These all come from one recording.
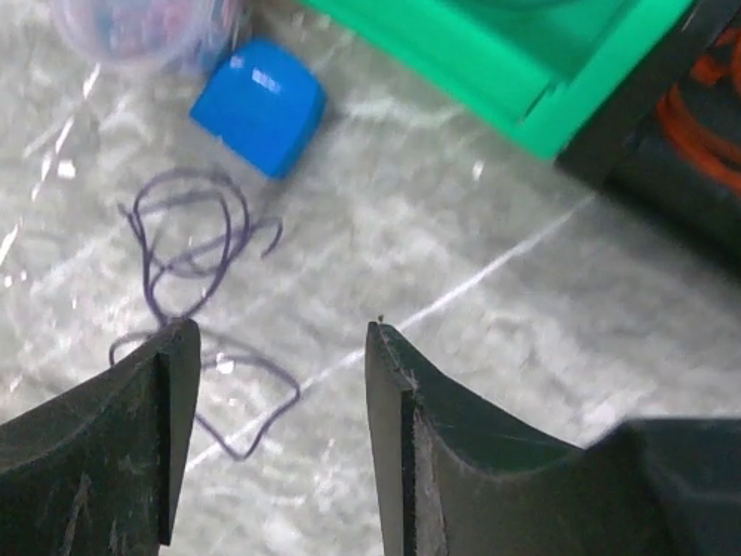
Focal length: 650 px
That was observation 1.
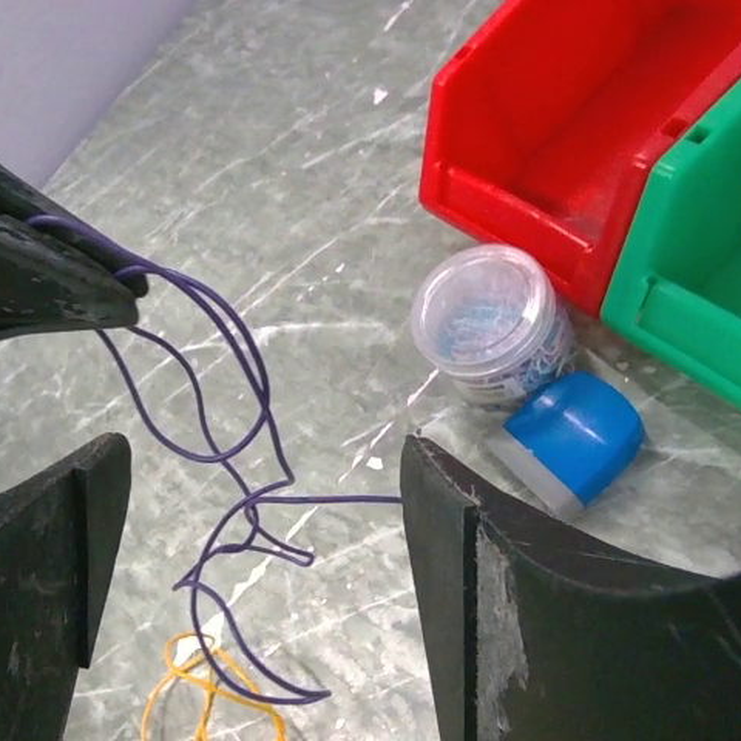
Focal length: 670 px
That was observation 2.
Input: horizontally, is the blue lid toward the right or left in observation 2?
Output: right
